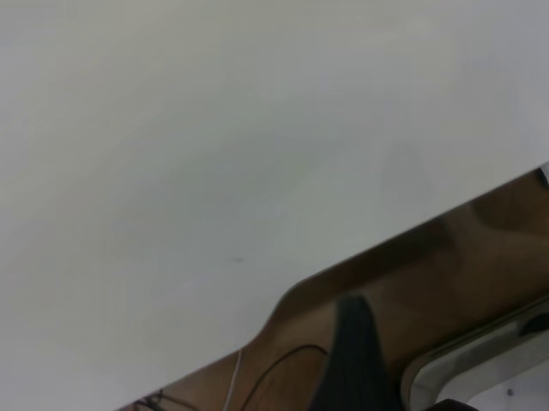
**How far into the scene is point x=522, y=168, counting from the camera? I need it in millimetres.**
470

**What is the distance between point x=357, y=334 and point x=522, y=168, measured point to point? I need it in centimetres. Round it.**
42

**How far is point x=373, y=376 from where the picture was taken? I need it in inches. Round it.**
4

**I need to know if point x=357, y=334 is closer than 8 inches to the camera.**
yep

